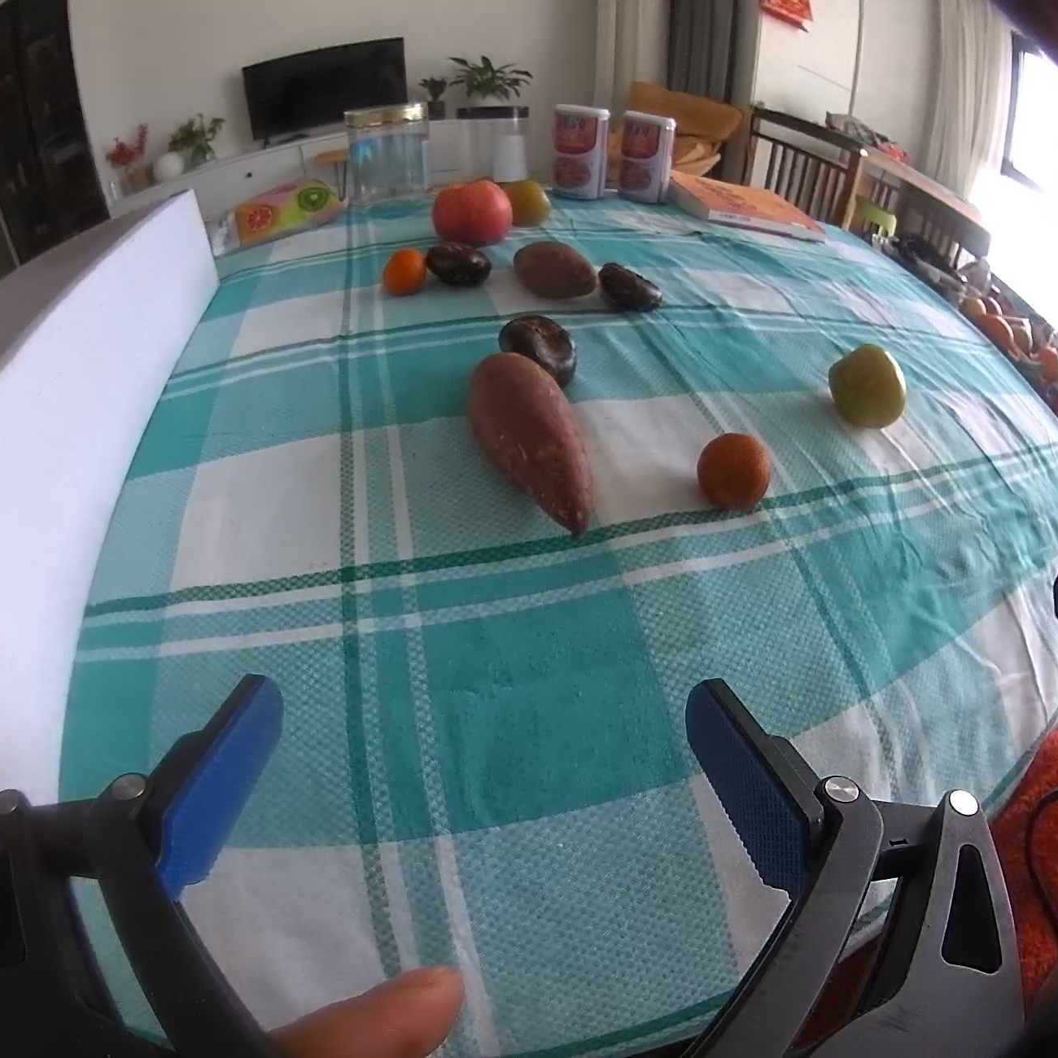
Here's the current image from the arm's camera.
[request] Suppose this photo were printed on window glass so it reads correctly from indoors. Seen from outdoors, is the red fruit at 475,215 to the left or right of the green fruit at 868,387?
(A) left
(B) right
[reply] B
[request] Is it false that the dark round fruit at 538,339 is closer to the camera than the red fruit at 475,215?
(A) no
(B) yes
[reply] A
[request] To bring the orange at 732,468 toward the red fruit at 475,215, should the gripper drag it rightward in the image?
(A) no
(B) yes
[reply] A
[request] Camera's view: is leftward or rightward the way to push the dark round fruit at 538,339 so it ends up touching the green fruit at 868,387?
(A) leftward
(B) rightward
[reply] B
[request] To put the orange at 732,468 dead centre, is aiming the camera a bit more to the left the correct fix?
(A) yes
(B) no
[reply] B
